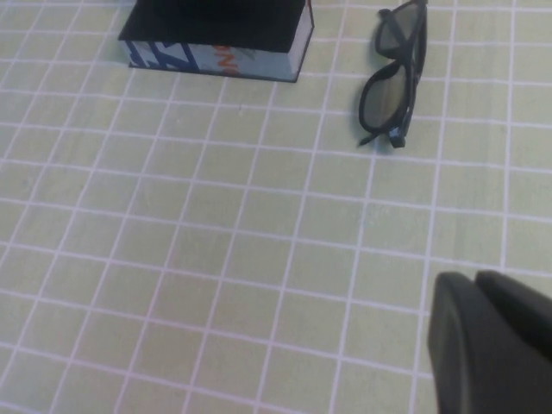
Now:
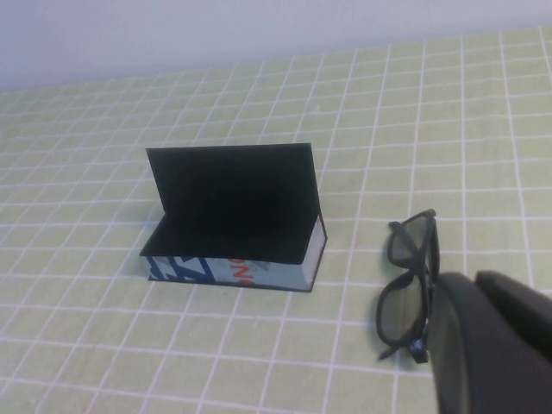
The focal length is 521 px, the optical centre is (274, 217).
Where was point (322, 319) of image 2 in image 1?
[306, 108]
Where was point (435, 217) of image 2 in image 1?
[427, 6]
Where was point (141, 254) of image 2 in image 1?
[120, 39]
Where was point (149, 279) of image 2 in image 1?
[130, 65]
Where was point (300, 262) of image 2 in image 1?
[287, 51]
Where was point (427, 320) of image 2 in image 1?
[408, 108]
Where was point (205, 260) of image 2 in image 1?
[188, 46]
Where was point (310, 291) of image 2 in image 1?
[295, 81]
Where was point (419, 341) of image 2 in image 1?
[398, 129]
